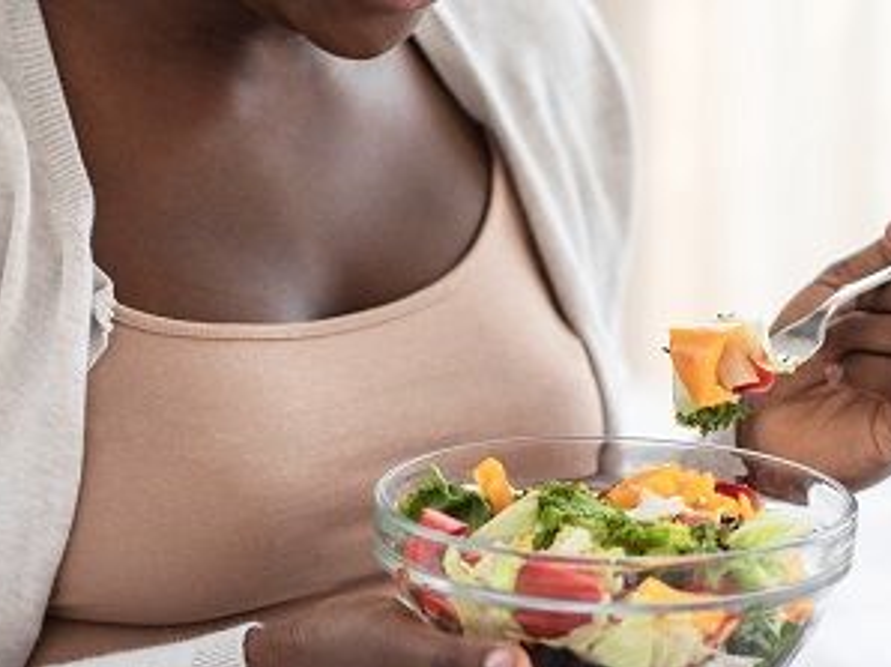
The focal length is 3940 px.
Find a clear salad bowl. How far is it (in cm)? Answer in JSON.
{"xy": [617, 569], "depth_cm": 140.8}
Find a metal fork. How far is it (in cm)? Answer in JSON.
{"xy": [847, 294], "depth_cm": 164.9}
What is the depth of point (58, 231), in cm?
154.2
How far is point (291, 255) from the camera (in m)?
1.631
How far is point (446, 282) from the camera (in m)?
1.661
